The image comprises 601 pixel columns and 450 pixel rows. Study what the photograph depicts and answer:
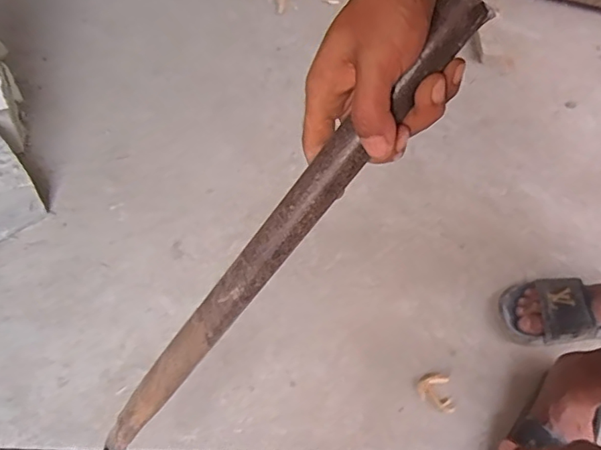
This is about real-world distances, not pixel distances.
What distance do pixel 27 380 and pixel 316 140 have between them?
63.9cm

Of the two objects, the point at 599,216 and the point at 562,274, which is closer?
the point at 562,274

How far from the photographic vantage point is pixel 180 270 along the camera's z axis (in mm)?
906

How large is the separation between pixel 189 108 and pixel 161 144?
12.6 centimetres

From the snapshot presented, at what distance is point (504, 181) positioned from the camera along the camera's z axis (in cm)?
110.2

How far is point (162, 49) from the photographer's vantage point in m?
1.323

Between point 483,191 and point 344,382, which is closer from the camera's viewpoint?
point 344,382

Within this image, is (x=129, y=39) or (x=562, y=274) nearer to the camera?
(x=562, y=274)

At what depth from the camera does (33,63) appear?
120.6cm

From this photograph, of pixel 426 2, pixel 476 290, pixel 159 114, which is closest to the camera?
pixel 426 2

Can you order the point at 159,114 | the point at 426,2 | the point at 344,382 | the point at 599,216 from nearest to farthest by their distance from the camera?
the point at 426,2 < the point at 344,382 < the point at 599,216 < the point at 159,114

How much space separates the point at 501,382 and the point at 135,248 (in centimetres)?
64.2

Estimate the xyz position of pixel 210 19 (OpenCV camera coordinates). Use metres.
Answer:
(-0.250, -0.570, 1.438)

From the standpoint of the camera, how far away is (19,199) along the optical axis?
88.4 cm

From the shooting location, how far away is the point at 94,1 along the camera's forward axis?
148.4cm

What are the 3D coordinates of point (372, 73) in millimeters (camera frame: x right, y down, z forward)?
(40, -86, 293)

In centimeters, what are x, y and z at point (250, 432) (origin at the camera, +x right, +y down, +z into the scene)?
(-6.9, 28.8, 74.7)

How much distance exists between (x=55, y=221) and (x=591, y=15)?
5.049 feet

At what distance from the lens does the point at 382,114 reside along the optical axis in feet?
1.000

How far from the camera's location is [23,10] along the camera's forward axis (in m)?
1.375

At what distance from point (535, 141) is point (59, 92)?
107.7 cm

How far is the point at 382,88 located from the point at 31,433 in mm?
683

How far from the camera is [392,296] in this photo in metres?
0.906
